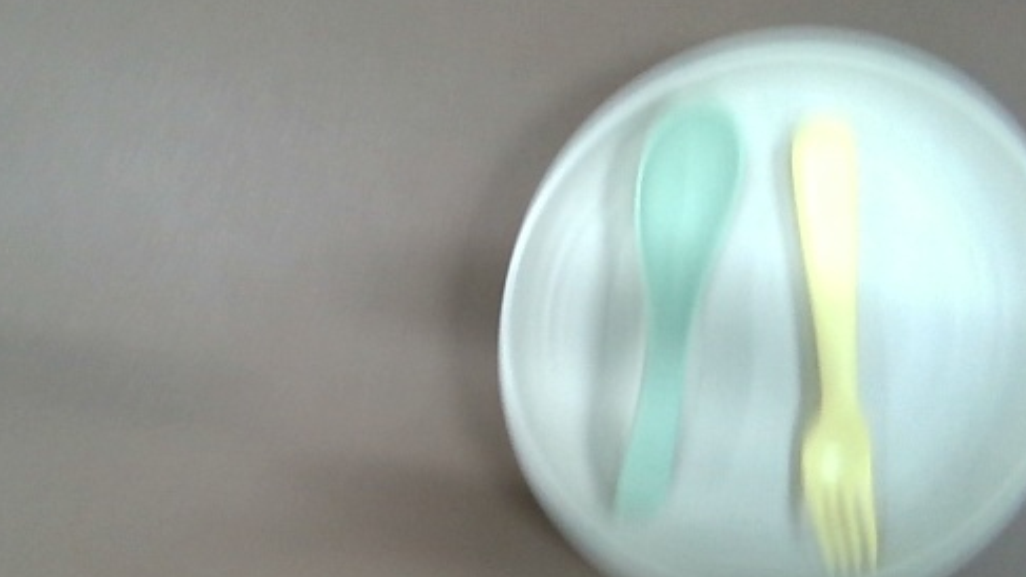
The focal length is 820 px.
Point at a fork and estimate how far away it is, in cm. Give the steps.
Position in the image: (835, 453)
Edge pixels: (818, 116), (843, 575)
Size in the image = √((843 - 818)² + (575 - 116)²) = 460 px
Real size ≈ 17.2 cm
Distance = focal length × real size / size in the image = 820 × 17.2 / 460 = 30.7 cm
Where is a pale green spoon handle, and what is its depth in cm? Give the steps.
Position in the image: (694, 158)
Edge pixels: (615, 498), (705, 106)
Size in the image = √((705 - 615)² + (498 - 106)²) = 402 px
Real size ≈ 14.7 cm
Distance = focal length × real size / size in the image = 820 × 14.7 / 402 = 30.0 cm
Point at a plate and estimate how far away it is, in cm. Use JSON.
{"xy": [970, 276], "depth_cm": 29.8}
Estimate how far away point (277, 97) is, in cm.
29.8
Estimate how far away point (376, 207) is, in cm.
30.1
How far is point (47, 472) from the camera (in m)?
0.32
